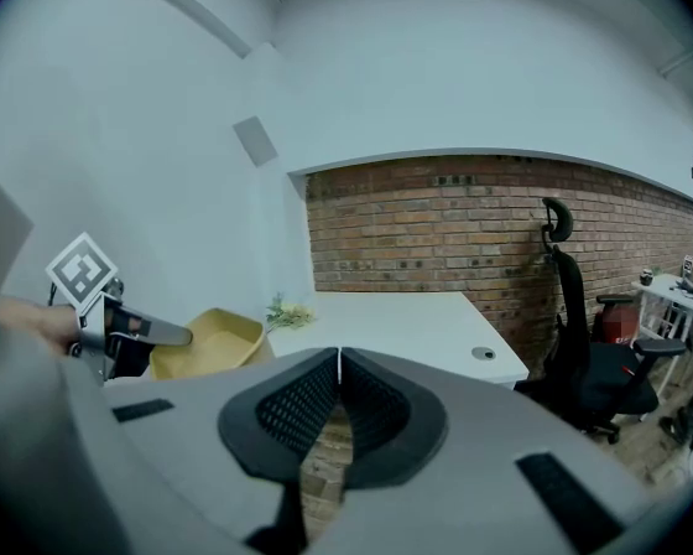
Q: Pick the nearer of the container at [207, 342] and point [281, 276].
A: container at [207, 342]
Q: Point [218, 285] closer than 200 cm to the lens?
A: yep
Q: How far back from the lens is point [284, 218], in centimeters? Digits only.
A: 83.1
